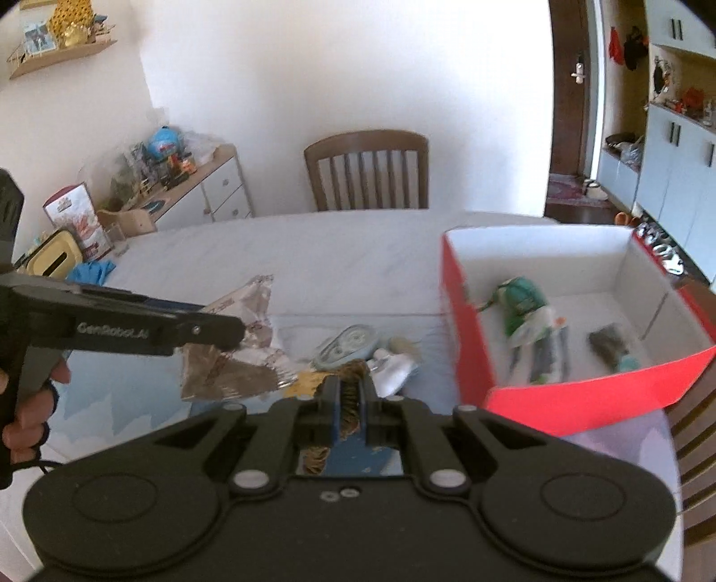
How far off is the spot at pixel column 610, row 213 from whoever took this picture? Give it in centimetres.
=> 195.6 centimetres
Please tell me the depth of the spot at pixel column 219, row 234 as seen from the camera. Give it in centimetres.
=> 67.7 centimetres
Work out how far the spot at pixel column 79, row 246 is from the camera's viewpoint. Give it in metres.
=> 0.677 metres
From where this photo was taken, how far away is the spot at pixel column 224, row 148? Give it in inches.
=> 46.8 inches
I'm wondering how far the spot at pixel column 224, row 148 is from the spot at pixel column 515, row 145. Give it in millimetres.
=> 1160 millimetres
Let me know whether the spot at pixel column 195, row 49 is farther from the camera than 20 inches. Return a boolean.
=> true
